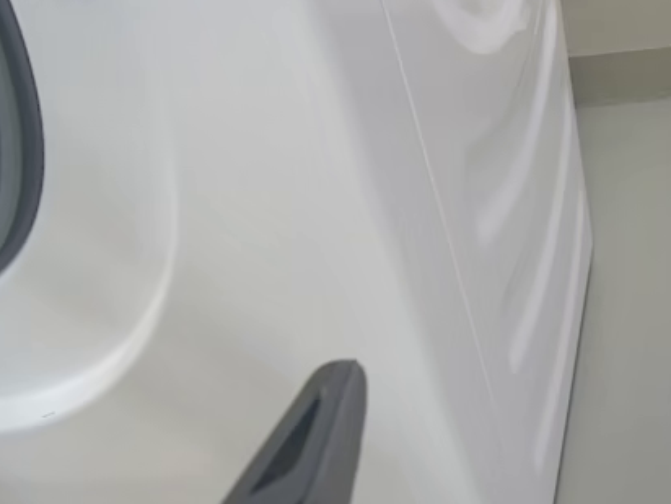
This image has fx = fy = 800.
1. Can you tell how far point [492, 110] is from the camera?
42.4 cm
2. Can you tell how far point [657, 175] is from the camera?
85.7 cm
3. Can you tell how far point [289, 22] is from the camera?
25.8 cm
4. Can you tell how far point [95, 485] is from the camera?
48.5 cm
